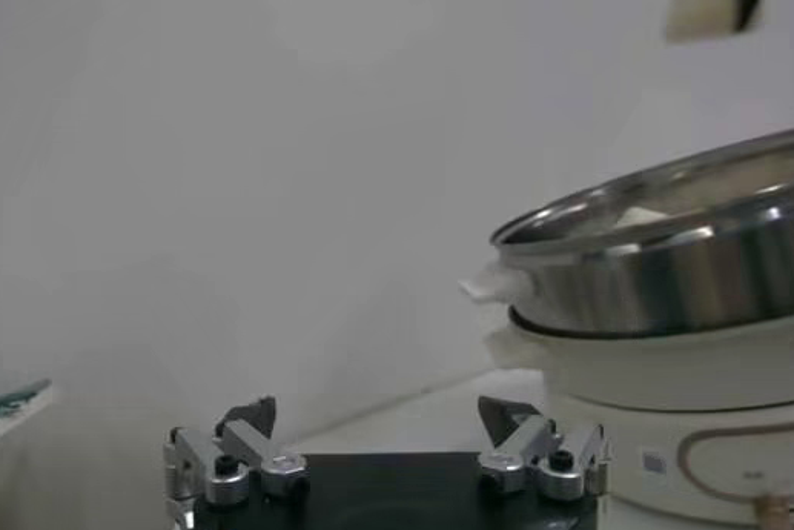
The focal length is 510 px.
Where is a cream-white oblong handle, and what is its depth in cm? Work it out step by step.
Position in the image: (502, 284)
Endpoints: (472, 298), (525, 272)
Apparent span = √((525 − 472)² + (298 − 272)²) = 59 px
Real span ≈ 4.5 cm
Distance from the camera = focal length × real span / apparent span = 510 × 4.5 / 59 = 38.9 cm
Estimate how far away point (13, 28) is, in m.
0.667
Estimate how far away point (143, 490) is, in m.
0.762
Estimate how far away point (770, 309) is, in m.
0.278
